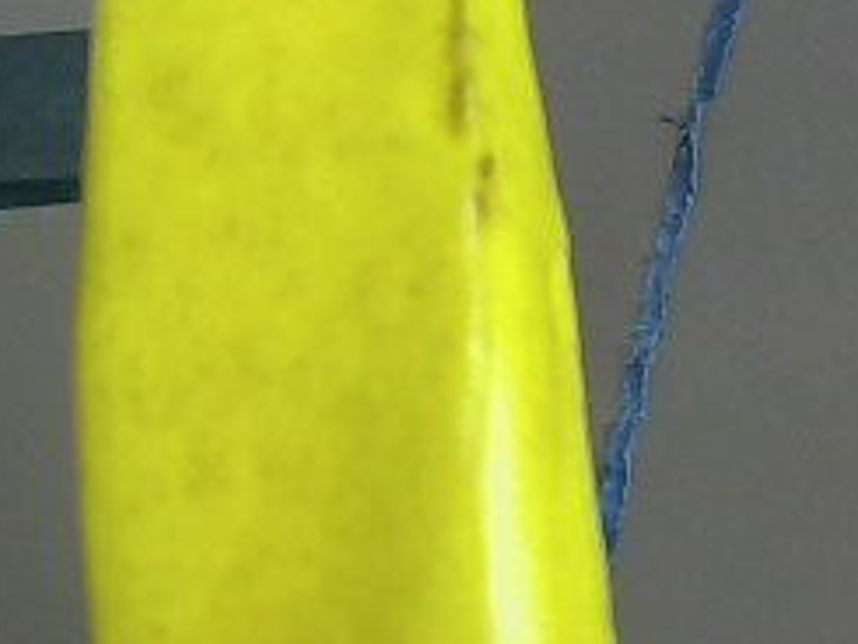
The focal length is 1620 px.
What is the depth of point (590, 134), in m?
0.43
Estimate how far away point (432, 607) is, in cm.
11.9
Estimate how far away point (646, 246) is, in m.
0.42
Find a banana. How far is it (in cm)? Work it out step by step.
Pixel: (348, 589)
Endpoints: (77, 330), (563, 271)
Span in the image = √((563 - 77)² + (330 - 271)²) = 490 px
Real span ≈ 4.0 cm
Distance from the camera = focal length × real span / span in the image = 1620 × 4.0 / 490 = 13.2 cm
